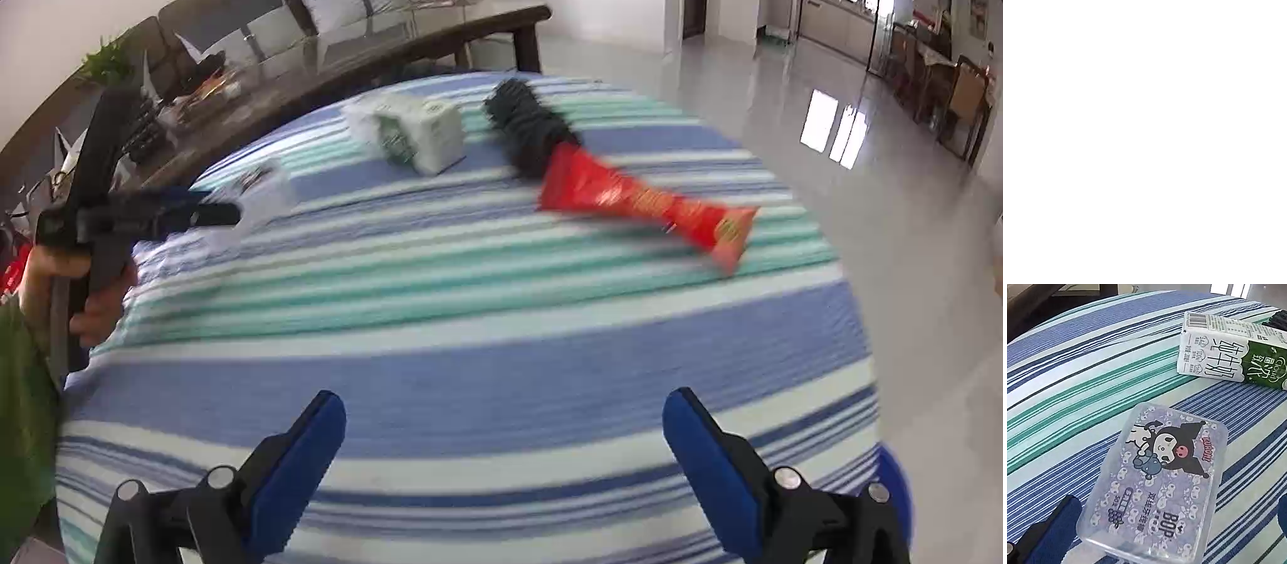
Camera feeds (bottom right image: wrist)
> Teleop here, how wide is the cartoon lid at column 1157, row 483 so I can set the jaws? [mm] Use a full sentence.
In reality, the cartoon lid at column 1157, row 483 is 58 mm wide.
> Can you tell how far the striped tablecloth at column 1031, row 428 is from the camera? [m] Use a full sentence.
The striped tablecloth at column 1031, row 428 appears at a camera distance of 0.157 m.
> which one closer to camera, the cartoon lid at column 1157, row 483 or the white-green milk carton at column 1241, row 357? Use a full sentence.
Between the cartoon lid at column 1157, row 483 and the white-green milk carton at column 1241, row 357, the lens is nearest to the cartoon lid.
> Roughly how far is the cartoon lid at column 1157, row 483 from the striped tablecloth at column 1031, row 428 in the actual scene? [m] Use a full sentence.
The 3D distance between the cartoon lid at column 1157, row 483 and the striped tablecloth at column 1031, row 428 comes to 0.113 m.
